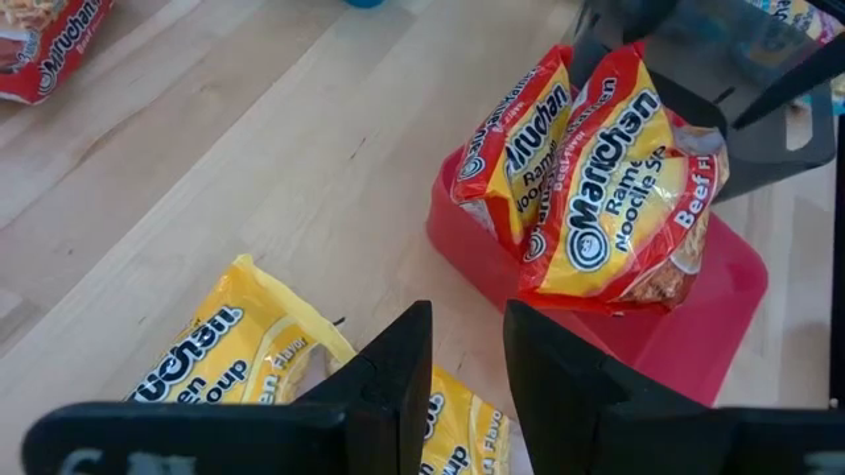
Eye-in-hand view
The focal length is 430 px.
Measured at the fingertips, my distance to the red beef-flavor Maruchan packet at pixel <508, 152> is 4.7 inches.
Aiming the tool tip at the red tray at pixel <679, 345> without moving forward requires 6.3 inches to the right and 4.3 inches down.
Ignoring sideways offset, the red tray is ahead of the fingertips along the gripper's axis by 5.9 inches.
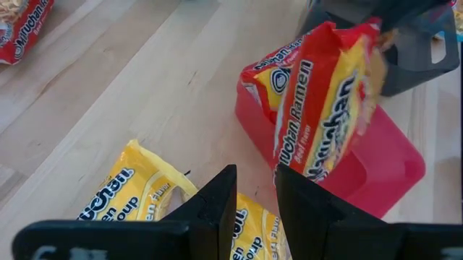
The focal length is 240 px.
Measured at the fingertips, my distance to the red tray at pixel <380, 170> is 9.6 inches.
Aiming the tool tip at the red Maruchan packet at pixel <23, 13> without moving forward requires 8.7 inches to the left and 3.5 inches up.
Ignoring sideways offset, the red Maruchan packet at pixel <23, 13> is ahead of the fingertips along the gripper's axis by 6.4 inches.
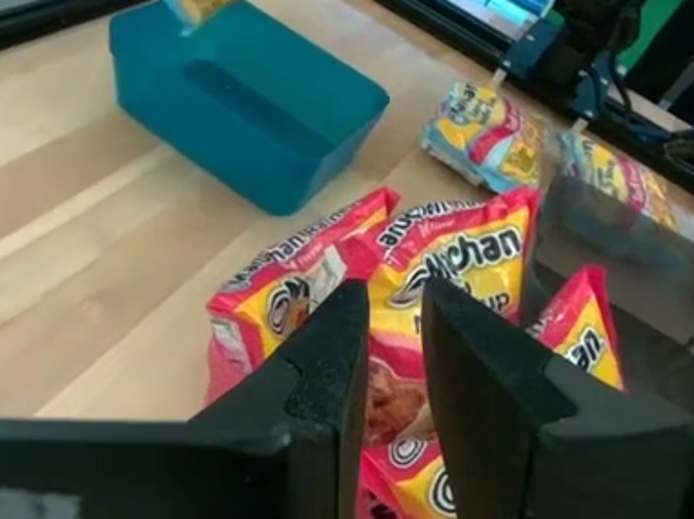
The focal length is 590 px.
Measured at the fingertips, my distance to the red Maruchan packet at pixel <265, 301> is 5.8 inches.
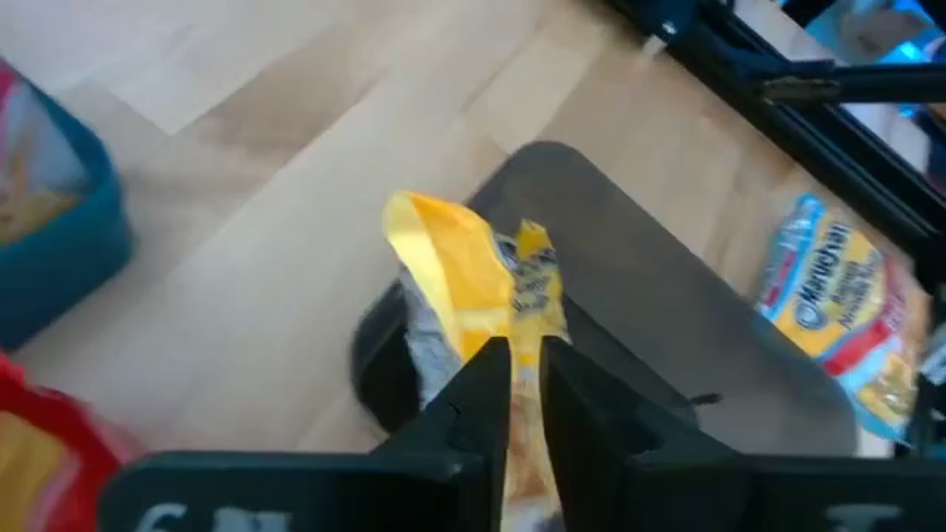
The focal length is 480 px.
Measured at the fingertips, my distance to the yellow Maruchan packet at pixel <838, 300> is 11.6 inches.
